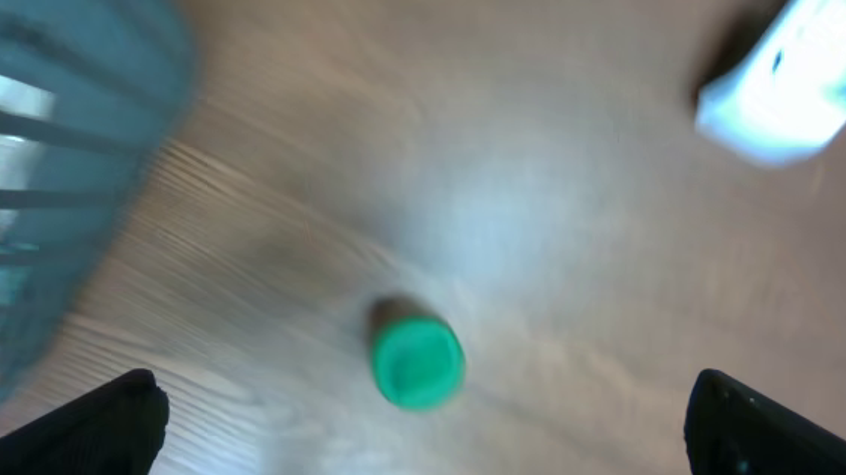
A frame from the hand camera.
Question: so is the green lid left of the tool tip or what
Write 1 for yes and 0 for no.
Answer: 0

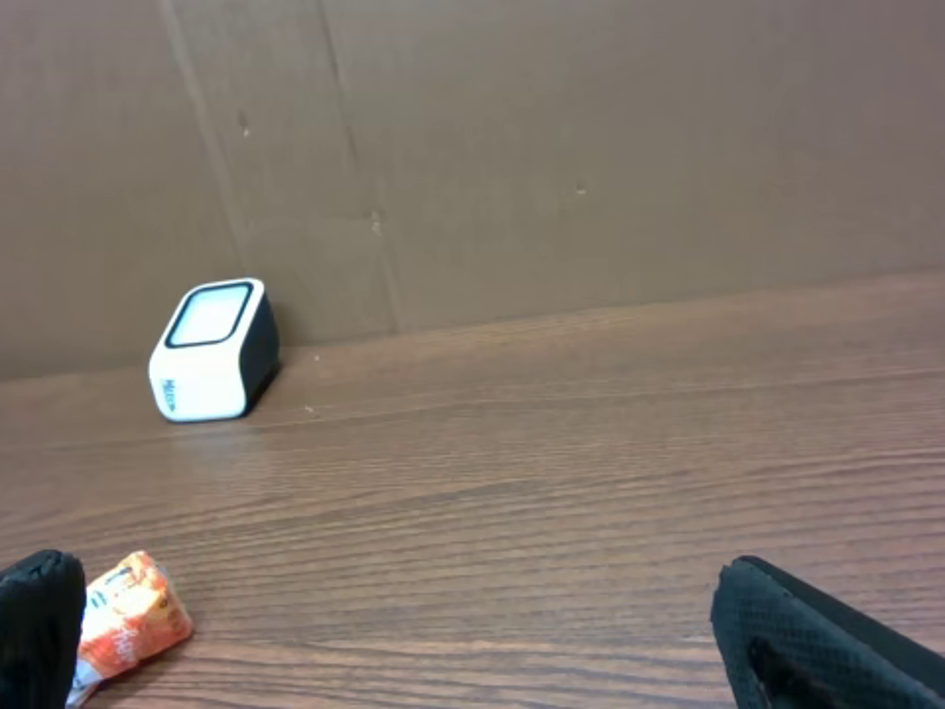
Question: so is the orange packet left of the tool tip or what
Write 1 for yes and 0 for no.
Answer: 1

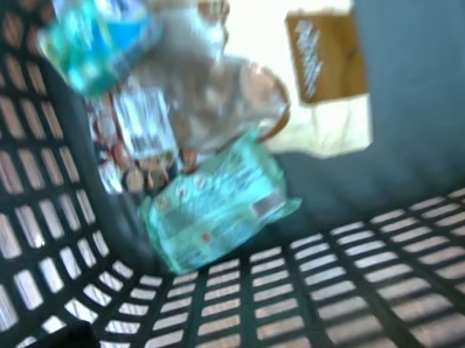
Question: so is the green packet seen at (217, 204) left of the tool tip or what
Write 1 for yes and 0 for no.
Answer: 1

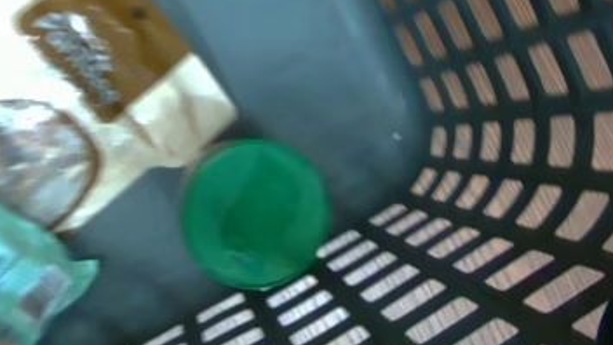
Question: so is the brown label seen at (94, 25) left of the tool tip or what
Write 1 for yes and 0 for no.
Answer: 1

